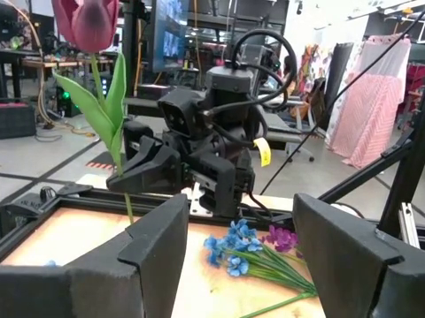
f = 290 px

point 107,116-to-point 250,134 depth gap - 0.15 metres
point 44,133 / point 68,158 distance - 1.07 metres
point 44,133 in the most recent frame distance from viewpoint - 3.86 metres
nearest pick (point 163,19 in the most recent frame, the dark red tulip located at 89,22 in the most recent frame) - the dark red tulip located at 89,22 in the most recent frame
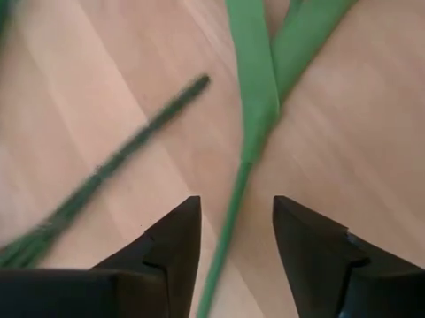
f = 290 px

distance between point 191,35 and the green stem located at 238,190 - 0.08 metres
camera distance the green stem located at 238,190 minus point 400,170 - 0.02 metres
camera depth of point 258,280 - 0.12 metres
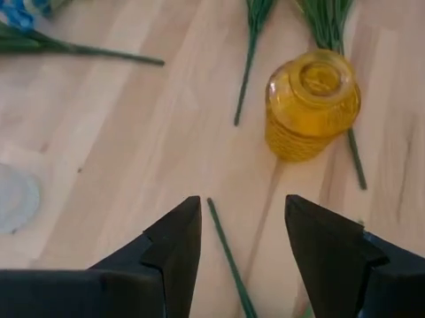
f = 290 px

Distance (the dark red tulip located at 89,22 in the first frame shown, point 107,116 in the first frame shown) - 0.08 metres
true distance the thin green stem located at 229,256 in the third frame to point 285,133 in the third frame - 0.12 metres
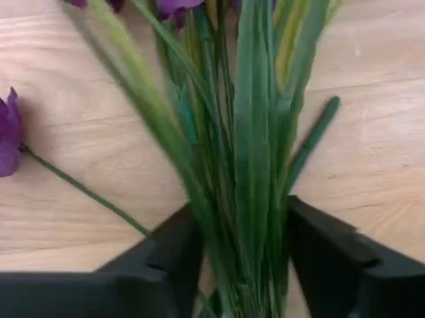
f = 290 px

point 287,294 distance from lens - 0.10 metres
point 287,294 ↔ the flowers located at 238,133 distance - 0.06 metres
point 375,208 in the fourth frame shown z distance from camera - 0.11 metres
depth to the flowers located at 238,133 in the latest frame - 0.09 metres
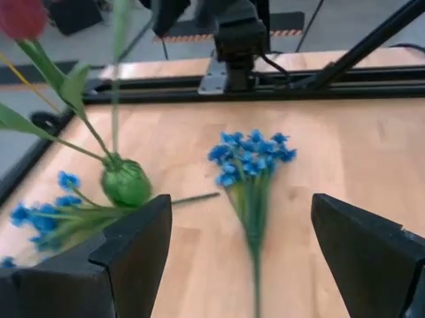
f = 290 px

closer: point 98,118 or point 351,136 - point 351,136
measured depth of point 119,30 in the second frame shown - 0.16 metres
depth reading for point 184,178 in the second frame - 0.14 metres
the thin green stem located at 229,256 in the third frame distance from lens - 0.25 metres
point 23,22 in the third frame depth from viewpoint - 0.31 metres
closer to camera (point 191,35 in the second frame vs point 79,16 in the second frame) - point 191,35 in the second frame
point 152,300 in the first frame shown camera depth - 0.07 metres
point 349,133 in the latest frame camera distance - 0.46 metres
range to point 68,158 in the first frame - 3.13 metres
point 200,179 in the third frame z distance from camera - 0.28 metres
